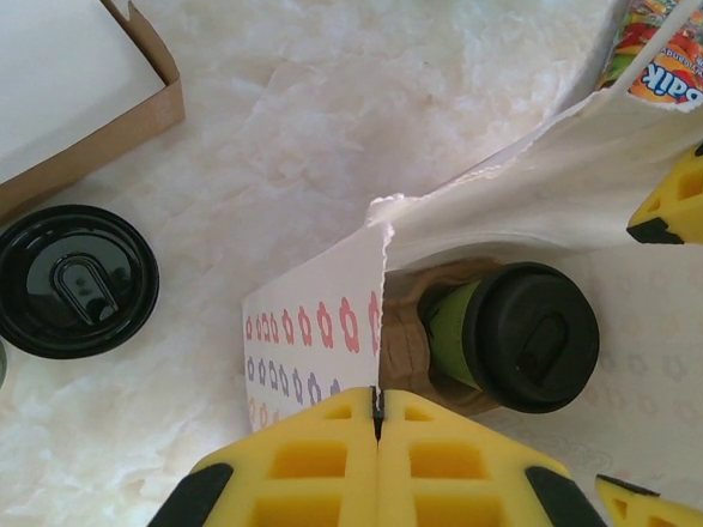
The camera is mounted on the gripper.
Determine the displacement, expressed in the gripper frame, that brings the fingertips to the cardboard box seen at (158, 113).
left 5.7 inches, up 0.5 inches, forward 9.6 inches

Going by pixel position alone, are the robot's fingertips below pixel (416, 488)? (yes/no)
no

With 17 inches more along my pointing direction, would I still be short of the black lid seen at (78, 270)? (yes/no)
no

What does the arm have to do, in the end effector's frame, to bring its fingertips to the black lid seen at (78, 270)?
left 7.3 inches, down 2.7 inches, forward 7.1 inches

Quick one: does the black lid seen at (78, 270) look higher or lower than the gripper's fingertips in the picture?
higher

